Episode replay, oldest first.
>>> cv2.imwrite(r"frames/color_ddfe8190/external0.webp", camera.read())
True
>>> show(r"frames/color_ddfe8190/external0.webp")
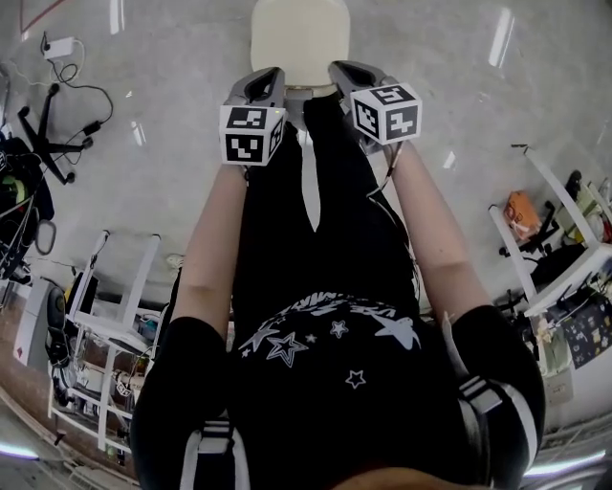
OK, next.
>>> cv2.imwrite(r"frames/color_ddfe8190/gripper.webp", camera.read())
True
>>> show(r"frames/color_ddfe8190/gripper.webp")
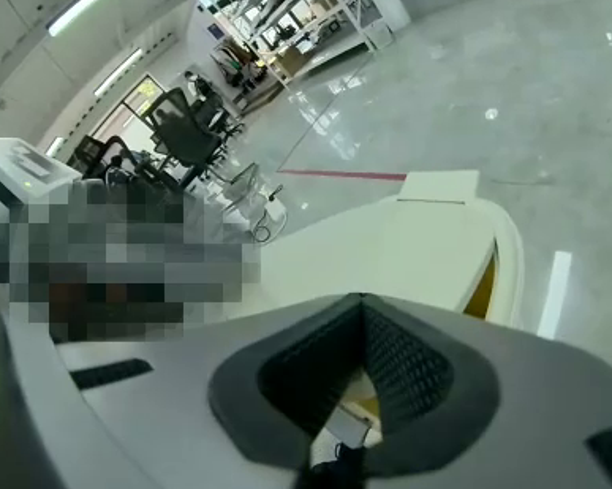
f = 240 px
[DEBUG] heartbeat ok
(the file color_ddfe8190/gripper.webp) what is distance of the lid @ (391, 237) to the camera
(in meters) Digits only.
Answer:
0.27
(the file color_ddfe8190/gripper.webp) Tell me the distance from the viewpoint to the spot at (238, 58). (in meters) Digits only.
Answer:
5.29
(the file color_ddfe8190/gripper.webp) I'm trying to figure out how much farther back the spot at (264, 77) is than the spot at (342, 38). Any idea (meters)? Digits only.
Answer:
3.29
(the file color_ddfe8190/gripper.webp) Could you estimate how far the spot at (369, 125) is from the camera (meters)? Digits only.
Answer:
1.20
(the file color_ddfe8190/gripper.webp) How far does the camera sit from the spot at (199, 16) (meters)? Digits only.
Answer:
4.56
